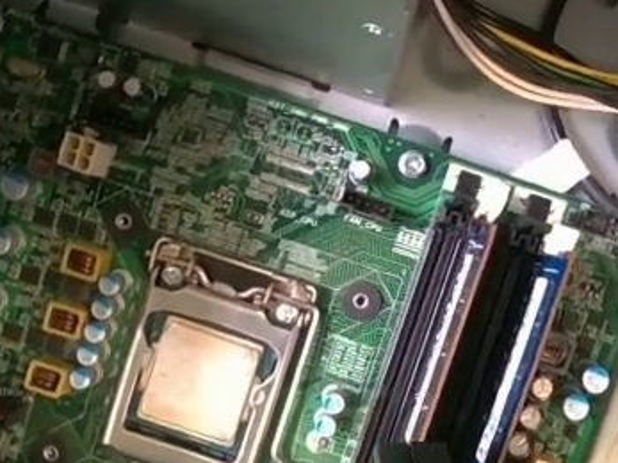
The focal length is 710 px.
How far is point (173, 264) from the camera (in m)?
0.210
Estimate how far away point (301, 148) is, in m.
0.210
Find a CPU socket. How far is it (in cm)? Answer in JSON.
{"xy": [218, 358], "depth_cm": 20.9}
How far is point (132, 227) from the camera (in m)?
0.210
